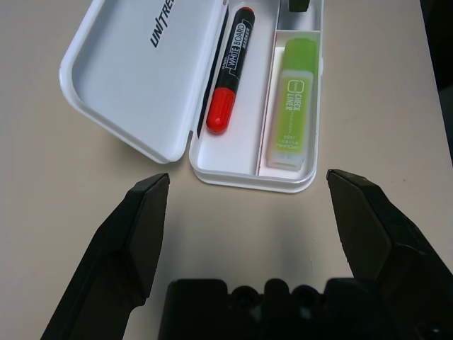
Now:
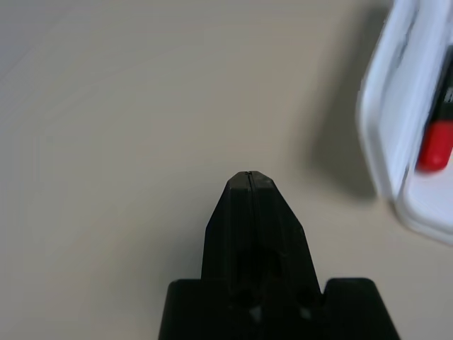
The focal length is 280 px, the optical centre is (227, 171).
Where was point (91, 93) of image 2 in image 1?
out of view
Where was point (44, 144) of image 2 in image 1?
out of view
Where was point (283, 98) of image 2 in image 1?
hidden
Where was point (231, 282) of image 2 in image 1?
on the gripper
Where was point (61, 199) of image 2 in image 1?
out of view
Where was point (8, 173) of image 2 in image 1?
out of view
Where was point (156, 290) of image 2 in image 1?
out of view
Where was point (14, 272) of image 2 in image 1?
out of view
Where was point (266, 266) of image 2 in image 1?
on the gripper
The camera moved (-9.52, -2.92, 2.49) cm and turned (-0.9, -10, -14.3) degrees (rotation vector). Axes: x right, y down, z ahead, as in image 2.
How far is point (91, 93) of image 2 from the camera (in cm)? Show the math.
Match in image 1: out of view, so can't triangulate
Depth ≈ 26.3 cm
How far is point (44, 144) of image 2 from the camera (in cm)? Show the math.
Match in image 1: out of view, so can't triangulate
Depth ≈ 24.4 cm
